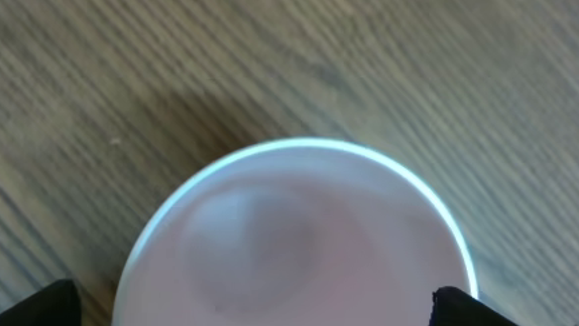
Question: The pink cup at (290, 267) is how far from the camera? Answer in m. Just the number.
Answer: 0.168

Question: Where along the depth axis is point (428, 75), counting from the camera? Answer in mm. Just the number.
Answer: 191

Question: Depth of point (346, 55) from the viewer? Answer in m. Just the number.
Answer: 0.184

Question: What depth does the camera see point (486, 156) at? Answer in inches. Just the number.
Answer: 7.7

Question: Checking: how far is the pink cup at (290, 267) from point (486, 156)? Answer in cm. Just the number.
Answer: 9.9

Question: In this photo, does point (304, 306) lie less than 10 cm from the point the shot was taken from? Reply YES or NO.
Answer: NO

